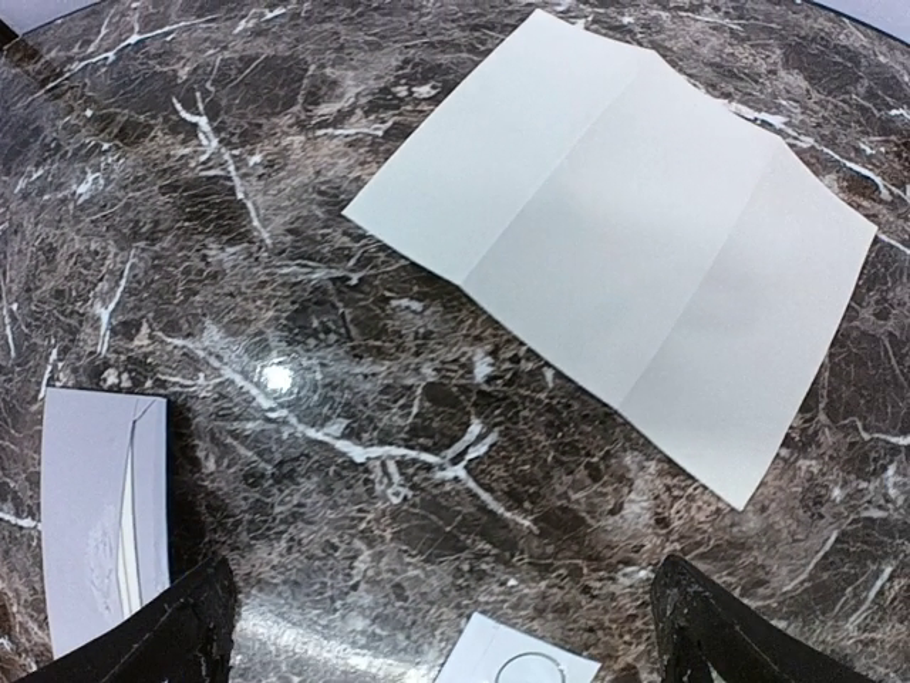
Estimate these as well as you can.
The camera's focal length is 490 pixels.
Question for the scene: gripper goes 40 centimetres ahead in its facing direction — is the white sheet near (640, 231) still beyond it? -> No
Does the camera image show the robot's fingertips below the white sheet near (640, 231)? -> Yes
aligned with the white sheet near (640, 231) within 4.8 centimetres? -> No
